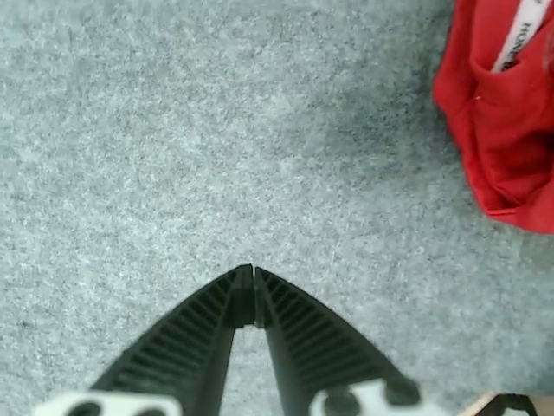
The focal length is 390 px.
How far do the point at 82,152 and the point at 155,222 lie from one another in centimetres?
5.5

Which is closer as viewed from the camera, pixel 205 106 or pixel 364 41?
pixel 364 41

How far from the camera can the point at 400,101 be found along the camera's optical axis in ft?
0.583

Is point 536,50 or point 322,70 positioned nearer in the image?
point 536,50

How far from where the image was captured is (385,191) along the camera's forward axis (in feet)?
0.616

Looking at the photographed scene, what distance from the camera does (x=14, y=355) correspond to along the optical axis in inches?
10.08

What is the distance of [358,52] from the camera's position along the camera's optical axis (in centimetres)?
17.6

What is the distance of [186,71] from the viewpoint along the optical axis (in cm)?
19.3

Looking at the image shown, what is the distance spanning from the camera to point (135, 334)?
0.235 meters

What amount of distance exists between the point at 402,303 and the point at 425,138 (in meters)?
0.083

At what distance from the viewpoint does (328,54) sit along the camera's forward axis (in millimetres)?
179

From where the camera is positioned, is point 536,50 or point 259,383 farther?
point 259,383

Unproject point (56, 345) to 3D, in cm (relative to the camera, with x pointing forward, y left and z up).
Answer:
(24.8, 13.8, -8.6)

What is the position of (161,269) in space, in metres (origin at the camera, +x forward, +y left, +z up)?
(0.221, 0.064, -0.034)

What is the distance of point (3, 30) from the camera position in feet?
0.675

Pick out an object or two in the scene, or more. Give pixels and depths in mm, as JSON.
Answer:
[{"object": "white label", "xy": [518, 39], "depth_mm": 140}]

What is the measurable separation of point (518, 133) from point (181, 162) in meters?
0.153

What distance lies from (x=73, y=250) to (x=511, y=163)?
0.754 feet
